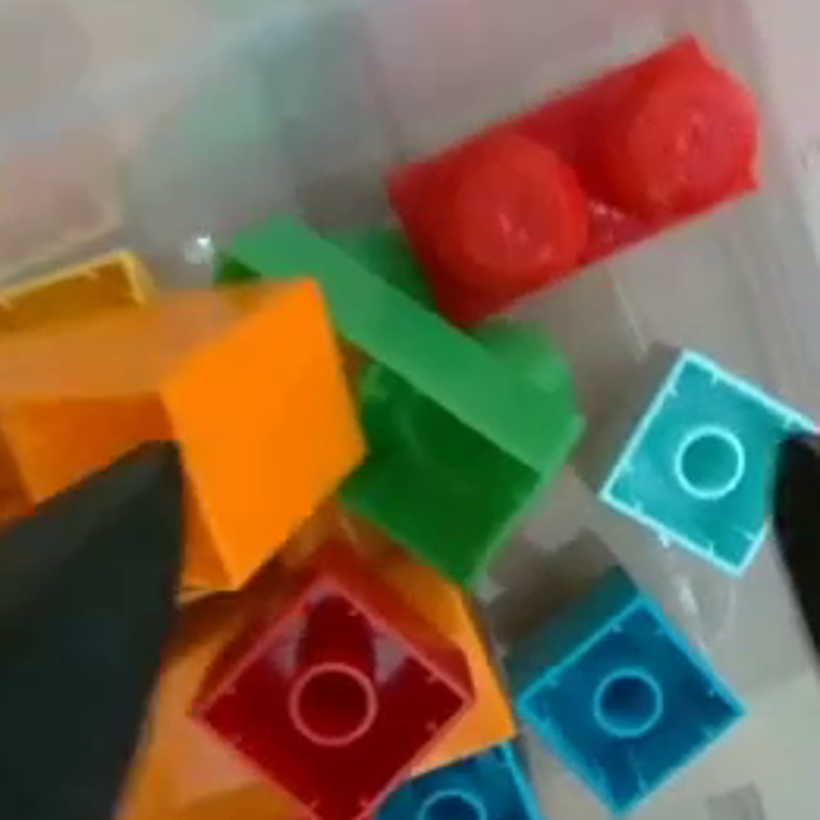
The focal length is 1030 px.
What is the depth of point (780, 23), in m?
0.208
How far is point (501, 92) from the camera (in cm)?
20.7
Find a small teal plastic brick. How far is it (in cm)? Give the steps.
Pixel: (623, 702)
Opposite edges: (554, 621), (680, 765)
Size in the image = √((680 − 554)² + (765 − 621)²) = 191 px
Actual size ≈ 3.6 cm
Distance = focal length × actual size ÷ size in the image = 1030 × 3.6 ÷ 191 = 19.4 cm
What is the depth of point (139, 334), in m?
0.149
